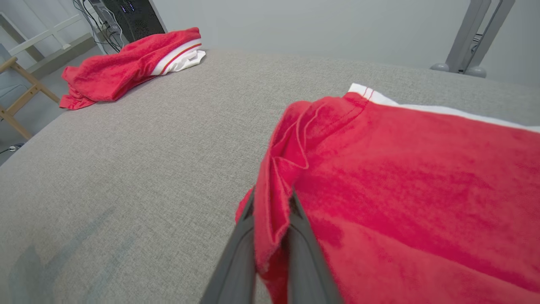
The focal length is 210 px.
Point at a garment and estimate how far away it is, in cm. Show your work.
Location: (163, 53)
Endpoints: (68, 91), (201, 42)
Apparent span = √((201 - 68)² + (91 - 42)²) = 142 px
Physical span ≈ 24.6 cm
Distance = focal length × physical span / apparent span = 210 × 24.6 / 142 = 36.4 cm
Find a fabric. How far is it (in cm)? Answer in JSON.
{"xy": [122, 192], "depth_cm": 19.6}
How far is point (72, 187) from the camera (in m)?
0.21
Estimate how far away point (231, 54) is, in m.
0.39
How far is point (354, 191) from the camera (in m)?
0.14
